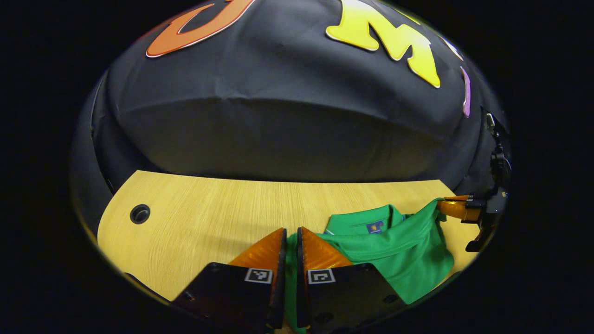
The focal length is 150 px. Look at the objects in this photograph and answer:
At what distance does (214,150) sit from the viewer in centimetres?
21.9

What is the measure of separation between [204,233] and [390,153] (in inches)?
15.24

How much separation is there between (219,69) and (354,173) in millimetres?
326

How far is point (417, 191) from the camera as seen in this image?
36.1 cm

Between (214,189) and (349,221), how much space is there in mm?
268

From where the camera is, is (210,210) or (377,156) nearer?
(210,210)

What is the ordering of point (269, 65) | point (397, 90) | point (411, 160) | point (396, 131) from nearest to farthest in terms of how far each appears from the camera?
1. point (269, 65)
2. point (397, 90)
3. point (396, 131)
4. point (411, 160)

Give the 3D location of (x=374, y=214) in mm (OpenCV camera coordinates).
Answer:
(156, 98, 256)

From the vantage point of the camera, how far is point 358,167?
0.924ft

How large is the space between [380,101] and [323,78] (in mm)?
111

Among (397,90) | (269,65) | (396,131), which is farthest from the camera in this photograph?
(396,131)

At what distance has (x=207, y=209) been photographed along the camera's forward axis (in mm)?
220

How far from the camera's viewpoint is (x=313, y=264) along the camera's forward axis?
0.261ft

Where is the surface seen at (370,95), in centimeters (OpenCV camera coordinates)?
(12.4, -14.4, 19.6)

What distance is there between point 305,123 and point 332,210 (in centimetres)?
18.4

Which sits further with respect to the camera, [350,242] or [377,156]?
[377,156]

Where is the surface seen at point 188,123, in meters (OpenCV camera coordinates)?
(-0.177, -0.089, 0.182)

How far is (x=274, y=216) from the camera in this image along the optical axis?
23.9 centimetres

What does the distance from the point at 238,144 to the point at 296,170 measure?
115 mm

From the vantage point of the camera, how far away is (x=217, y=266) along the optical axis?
6.1 centimetres

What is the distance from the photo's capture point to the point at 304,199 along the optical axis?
0.929 feet

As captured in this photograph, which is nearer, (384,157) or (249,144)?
(249,144)

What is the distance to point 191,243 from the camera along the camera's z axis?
0.508 feet
